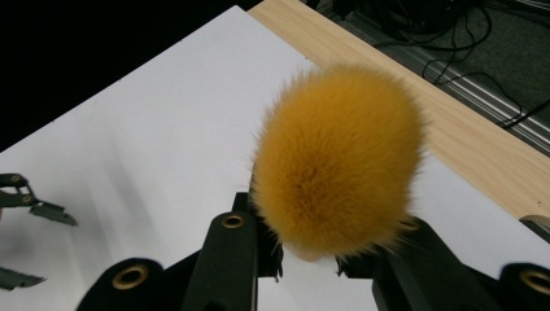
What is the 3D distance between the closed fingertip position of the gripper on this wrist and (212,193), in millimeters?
257

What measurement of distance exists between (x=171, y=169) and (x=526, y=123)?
1.429 m

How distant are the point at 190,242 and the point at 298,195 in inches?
11.81

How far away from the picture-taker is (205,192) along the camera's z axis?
354 millimetres

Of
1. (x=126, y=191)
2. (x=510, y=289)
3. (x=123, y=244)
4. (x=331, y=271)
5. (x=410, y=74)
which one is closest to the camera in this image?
(x=510, y=289)

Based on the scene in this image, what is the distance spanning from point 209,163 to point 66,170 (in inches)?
8.88

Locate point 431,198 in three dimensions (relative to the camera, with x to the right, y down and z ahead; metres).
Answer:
(0.170, 0.048, 0.305)

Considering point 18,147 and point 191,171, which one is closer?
point 191,171

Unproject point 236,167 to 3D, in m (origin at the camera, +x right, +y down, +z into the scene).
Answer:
(-0.048, 0.016, 0.361)

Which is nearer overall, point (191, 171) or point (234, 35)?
point (191, 171)

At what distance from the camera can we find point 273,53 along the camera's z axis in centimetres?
44.5

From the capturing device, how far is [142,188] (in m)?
0.375

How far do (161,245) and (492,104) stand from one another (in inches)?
57.15

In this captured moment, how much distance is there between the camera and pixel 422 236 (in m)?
0.071

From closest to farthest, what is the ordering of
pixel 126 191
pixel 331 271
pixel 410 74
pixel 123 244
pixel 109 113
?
pixel 331 271
pixel 123 244
pixel 126 191
pixel 410 74
pixel 109 113

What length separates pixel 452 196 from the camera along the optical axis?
303 millimetres

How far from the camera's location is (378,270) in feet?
0.241

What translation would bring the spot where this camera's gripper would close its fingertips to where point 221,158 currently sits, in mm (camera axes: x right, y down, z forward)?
(-79, -2, 260)

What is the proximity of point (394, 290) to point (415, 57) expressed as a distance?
1607 millimetres

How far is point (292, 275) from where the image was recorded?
0.948ft

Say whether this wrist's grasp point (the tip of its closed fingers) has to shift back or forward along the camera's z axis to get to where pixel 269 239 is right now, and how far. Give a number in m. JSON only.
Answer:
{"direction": "back", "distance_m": 0.034}

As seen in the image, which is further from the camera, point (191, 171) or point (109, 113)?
point (109, 113)

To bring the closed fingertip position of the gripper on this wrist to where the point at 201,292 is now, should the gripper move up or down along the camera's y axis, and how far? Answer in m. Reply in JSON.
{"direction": "down", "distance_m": 0.019}

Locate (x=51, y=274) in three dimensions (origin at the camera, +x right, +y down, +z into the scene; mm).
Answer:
(-274, 146, 343)

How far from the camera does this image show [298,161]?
61 mm

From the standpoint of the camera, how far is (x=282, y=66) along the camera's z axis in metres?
0.427

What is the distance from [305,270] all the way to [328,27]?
1.314 ft
